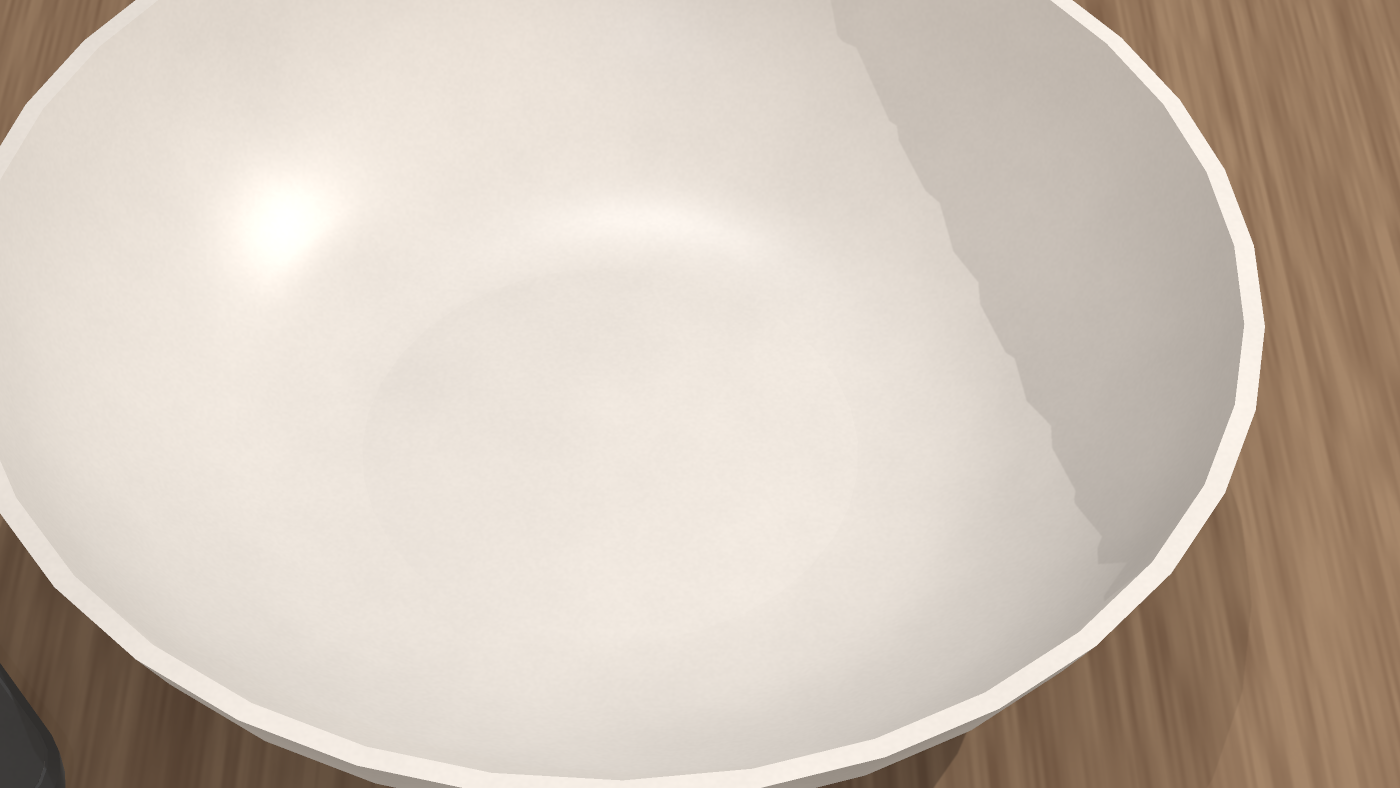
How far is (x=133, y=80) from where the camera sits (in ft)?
1.360

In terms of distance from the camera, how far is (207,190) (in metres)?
0.423

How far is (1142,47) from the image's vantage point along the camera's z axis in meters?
0.490

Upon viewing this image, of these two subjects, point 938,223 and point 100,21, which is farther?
point 100,21

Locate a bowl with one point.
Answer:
(615,371)

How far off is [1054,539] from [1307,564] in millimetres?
49

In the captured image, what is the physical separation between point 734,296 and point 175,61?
101 mm

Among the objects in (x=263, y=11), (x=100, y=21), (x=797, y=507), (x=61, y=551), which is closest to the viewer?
(x=61, y=551)

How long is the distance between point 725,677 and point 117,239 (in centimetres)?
12.1

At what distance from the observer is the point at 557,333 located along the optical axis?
1.409 ft

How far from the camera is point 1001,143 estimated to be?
43.1 centimetres

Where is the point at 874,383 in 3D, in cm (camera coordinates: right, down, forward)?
(2.9, -0.2, 42.3)

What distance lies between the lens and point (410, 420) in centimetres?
41.5

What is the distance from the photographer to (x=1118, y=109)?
0.414 metres

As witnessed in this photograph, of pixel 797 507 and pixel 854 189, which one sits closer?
pixel 797 507

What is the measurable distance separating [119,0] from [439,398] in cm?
12.5

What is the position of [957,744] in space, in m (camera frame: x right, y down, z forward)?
(0.038, 0.052, 0.381)

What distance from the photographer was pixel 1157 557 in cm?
34.4
